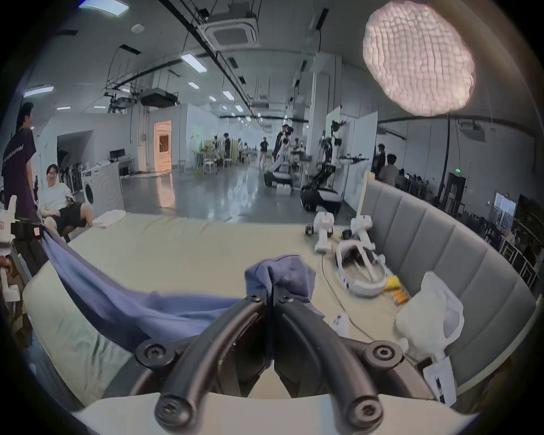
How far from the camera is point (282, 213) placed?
250.0cm

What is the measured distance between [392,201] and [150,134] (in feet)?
27.563

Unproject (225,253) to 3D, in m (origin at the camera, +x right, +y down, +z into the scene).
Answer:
(-0.210, 0.162, 0.701)

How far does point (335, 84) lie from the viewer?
165.00 inches

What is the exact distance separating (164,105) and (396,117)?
34.125ft

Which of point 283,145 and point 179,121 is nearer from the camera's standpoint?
point 283,145

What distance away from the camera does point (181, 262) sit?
60.1 cm

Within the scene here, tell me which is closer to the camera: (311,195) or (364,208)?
(364,208)

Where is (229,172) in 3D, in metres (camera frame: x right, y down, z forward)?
(-1.527, -1.611, 5.496)

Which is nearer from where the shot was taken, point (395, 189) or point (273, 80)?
point (395, 189)

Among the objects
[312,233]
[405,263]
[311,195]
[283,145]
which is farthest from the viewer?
[283,145]

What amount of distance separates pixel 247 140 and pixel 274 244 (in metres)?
6.891

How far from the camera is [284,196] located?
3416 mm

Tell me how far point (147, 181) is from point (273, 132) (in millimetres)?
5361

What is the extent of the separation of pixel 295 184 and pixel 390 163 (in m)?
2.413

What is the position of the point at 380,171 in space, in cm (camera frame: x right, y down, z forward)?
(215.1, -93.2, 266.4)

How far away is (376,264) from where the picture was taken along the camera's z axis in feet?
1.980

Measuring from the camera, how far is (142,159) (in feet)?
17.283

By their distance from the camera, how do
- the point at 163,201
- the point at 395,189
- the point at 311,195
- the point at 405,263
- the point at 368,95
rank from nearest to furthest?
the point at 405,263 → the point at 395,189 → the point at 311,195 → the point at 163,201 → the point at 368,95

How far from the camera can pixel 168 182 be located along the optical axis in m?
4.218

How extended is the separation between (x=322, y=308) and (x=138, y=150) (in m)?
8.063

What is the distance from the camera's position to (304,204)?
2.626 m

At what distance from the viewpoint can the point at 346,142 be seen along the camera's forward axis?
302.2cm
